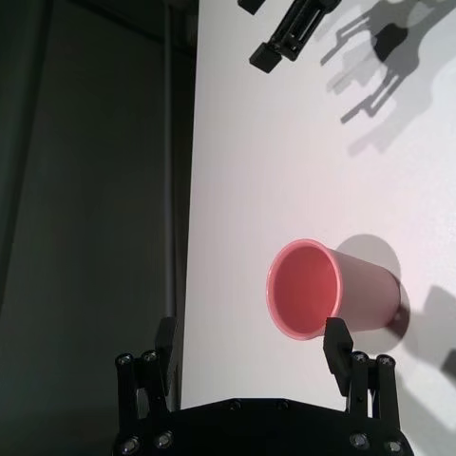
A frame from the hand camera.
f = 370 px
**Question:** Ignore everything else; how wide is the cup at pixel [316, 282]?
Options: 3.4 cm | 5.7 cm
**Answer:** 5.7 cm

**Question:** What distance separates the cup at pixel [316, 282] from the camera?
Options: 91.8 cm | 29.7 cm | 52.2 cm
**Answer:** 29.7 cm

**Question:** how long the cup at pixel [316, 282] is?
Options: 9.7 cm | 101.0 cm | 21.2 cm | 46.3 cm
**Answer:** 9.7 cm

